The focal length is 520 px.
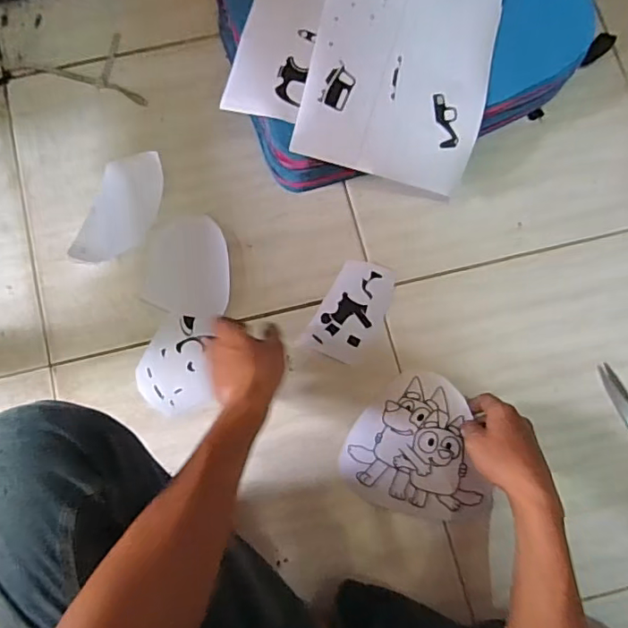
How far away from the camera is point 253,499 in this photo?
558 millimetres

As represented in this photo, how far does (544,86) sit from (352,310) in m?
0.34

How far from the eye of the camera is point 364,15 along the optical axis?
27.48 inches

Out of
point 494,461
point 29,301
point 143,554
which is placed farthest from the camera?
point 29,301

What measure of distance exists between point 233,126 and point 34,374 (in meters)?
0.40

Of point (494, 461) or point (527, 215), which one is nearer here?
point (494, 461)

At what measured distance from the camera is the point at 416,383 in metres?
0.61

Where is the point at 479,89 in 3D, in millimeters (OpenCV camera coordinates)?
(193, -254, 672)

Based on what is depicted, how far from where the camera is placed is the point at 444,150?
66.1 centimetres

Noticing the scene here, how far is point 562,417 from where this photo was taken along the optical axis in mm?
616

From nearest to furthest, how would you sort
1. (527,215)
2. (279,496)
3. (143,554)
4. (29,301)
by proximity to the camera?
(143,554)
(279,496)
(29,301)
(527,215)

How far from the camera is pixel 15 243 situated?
65.4cm

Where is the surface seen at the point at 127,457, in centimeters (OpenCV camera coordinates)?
(-14.7, 11.4, 39.5)

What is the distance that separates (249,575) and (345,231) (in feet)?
1.38

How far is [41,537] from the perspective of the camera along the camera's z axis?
1.082ft

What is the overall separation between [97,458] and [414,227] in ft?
1.58

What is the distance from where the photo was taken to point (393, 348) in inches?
24.79

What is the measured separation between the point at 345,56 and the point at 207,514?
21.83 inches

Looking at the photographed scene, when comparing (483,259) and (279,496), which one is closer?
(279,496)

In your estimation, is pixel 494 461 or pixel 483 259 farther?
pixel 483 259

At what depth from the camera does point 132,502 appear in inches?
14.57

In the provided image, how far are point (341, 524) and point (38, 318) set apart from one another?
43.4cm

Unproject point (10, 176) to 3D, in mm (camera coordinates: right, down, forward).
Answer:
(-382, -167, 678)
